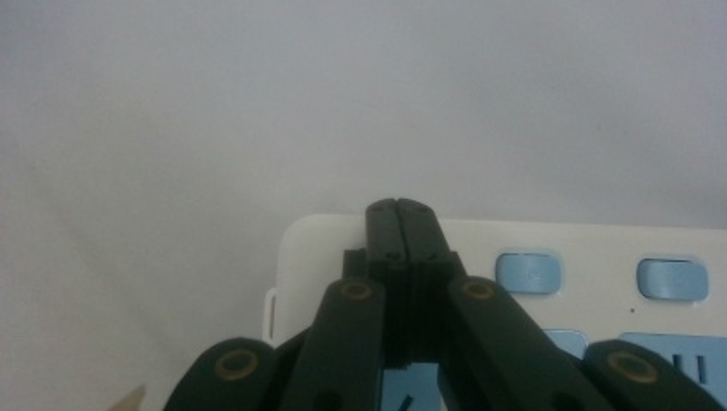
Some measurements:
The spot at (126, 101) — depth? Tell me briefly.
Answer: The spot at (126, 101) has a depth from the camera of 0.15 metres.
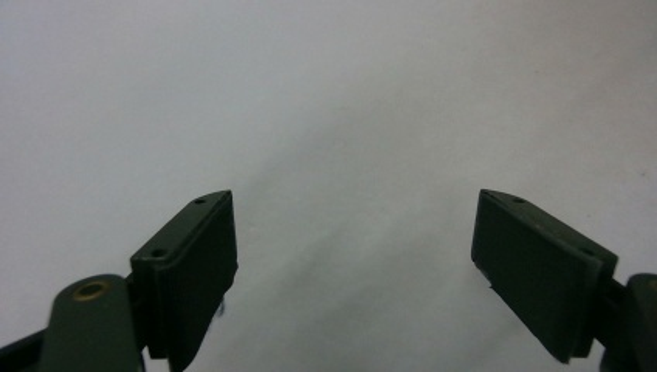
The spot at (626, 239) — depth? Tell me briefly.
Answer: The spot at (626, 239) has a depth from the camera of 0.11 metres.
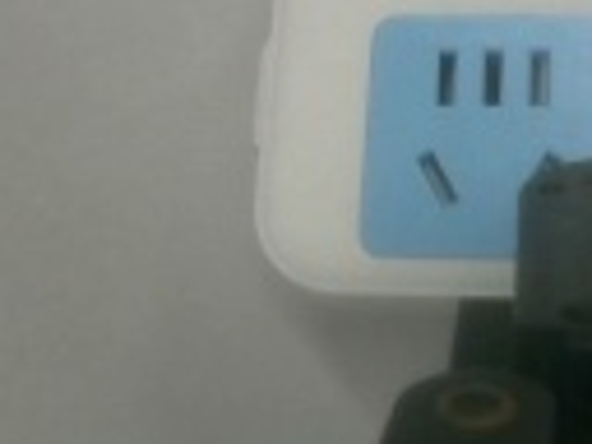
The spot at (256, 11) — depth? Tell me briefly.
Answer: The spot at (256, 11) has a depth from the camera of 0.18 metres.
